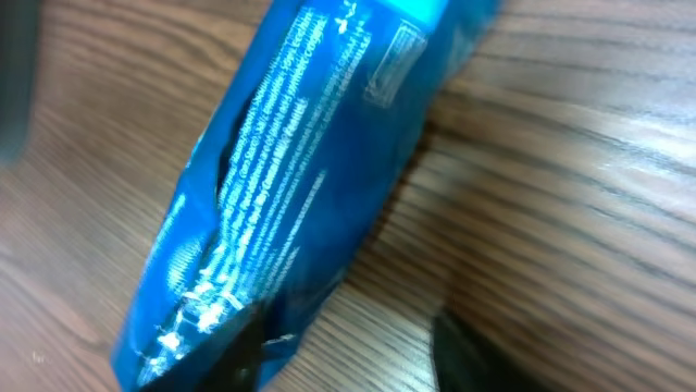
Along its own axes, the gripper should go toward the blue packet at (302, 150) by 1cm to the left and 5cm up.
